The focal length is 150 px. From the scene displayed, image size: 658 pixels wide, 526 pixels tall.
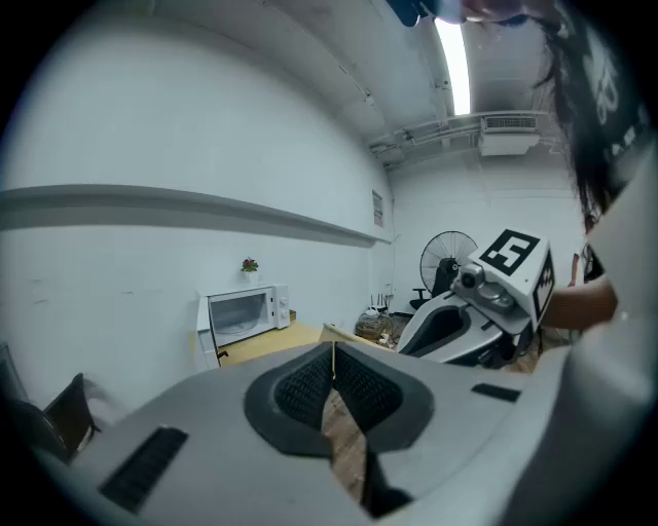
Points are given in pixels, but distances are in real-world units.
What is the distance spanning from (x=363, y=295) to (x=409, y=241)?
4.706 ft

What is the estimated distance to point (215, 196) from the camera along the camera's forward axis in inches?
28.22

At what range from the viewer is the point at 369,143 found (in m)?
2.32

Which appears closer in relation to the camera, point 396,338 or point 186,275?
point 186,275

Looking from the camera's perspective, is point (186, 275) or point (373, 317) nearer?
point (186, 275)

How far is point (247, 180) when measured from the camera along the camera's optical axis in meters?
0.85

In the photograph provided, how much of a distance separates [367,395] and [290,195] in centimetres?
124.4

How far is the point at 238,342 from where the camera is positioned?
643 millimetres

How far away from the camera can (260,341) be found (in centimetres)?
68.3

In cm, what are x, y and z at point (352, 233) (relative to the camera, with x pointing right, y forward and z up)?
(27.7, 198.2, 38.3)

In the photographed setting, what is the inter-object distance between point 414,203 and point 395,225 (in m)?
0.57

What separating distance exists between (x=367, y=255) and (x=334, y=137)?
67.36 inches

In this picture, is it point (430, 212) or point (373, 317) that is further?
point (430, 212)

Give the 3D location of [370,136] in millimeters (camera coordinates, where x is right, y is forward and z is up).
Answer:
(692, 2215, 2218)

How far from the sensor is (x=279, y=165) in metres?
1.03

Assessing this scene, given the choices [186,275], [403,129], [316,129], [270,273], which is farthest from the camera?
[403,129]

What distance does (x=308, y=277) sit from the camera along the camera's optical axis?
4.748ft

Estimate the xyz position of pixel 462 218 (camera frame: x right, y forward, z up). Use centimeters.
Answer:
(226.4, 215.5, 77.5)

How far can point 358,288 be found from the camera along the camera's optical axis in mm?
2149

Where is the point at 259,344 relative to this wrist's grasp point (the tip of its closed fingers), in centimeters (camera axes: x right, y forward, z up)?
(-34.9, 54.6, -33.9)

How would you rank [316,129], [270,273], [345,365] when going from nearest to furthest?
[345,365], [270,273], [316,129]

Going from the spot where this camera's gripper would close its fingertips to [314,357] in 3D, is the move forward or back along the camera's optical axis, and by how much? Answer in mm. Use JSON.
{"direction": "back", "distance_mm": 28}

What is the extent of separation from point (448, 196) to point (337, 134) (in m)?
2.19

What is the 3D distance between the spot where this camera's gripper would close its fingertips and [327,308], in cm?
159.3

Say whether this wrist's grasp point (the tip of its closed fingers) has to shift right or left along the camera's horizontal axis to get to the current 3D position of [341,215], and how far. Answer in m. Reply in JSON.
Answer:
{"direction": "right", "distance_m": 0.110}

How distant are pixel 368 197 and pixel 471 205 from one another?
1.86m

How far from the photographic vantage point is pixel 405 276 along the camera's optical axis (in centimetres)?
275.5
